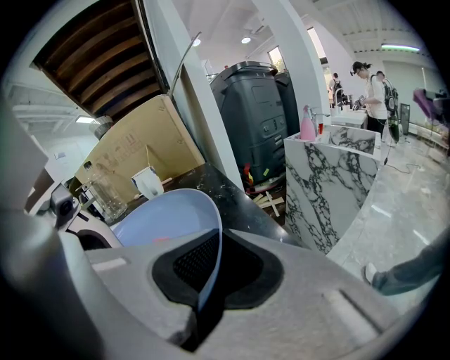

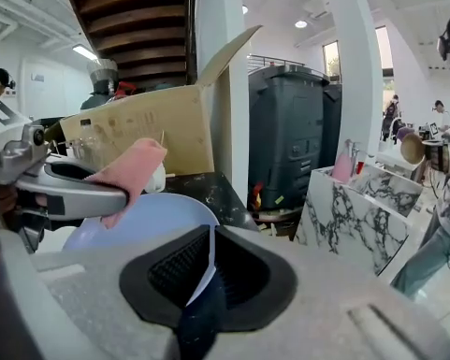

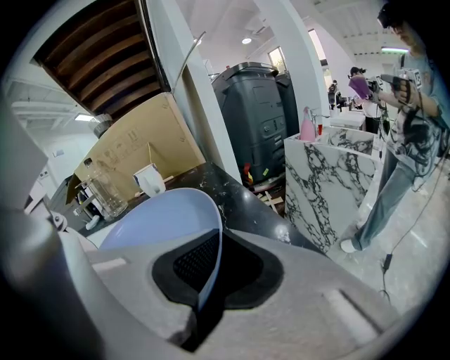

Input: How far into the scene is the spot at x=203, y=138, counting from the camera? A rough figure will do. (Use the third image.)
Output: 817mm
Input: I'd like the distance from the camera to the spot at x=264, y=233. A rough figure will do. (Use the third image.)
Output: 118mm
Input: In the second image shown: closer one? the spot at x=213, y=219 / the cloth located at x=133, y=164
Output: the cloth located at x=133, y=164
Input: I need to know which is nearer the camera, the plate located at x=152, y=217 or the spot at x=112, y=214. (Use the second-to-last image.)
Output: the spot at x=112, y=214
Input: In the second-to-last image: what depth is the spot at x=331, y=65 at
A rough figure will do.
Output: 3279mm
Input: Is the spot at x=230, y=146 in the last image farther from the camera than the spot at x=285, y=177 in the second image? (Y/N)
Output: N
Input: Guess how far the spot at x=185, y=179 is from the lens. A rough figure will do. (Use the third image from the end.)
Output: 351mm
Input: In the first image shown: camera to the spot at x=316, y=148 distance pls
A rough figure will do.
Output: 362mm
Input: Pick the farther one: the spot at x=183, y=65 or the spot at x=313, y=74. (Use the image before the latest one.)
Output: the spot at x=183, y=65
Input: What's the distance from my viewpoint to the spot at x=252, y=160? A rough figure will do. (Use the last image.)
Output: 803mm
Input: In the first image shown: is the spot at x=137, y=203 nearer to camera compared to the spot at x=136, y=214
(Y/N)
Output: N
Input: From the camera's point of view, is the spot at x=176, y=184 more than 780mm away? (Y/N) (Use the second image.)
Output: N
